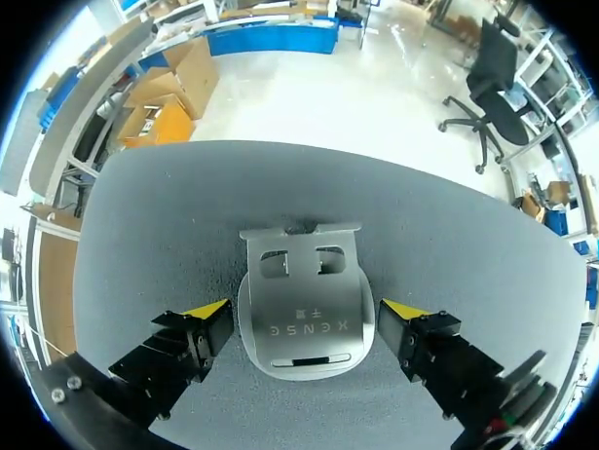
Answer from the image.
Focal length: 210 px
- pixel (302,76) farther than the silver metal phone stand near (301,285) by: 105.6 cm
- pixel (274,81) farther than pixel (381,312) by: 105.5 cm
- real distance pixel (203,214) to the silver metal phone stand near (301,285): 8.8 cm
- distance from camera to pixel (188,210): 13.8 cm
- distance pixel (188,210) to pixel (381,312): 14.6 cm
